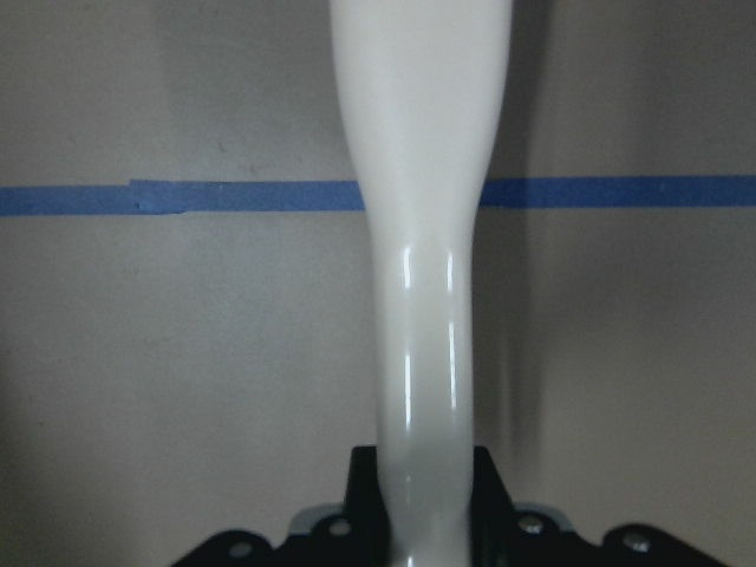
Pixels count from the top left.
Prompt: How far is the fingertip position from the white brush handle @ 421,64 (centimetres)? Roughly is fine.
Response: About 11 cm from the white brush handle @ 421,64.

